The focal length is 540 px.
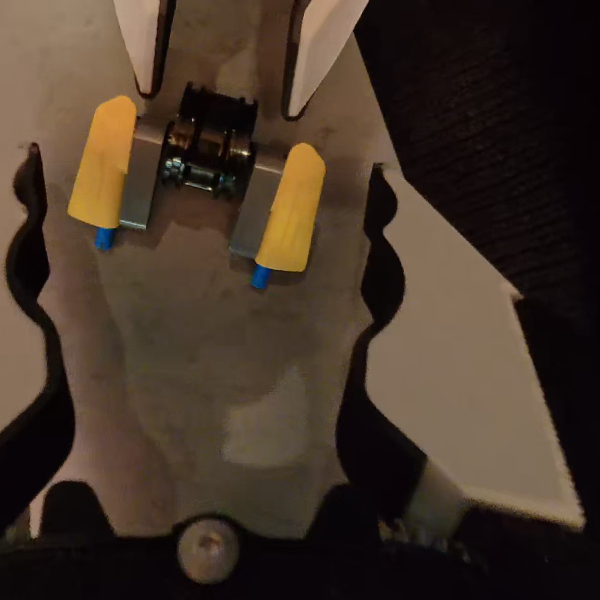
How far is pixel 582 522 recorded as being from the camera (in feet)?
0.23

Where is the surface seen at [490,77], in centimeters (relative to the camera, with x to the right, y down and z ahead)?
(6.1, -7.5, 17.8)

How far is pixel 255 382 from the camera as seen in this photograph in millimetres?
167

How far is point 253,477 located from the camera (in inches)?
6.64

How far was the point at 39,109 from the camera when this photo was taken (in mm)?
146

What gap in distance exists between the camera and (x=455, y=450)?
0.07m

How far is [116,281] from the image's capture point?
0.509 feet

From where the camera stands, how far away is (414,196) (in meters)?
0.12

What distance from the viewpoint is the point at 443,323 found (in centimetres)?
8.9

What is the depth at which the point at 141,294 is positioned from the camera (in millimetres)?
157
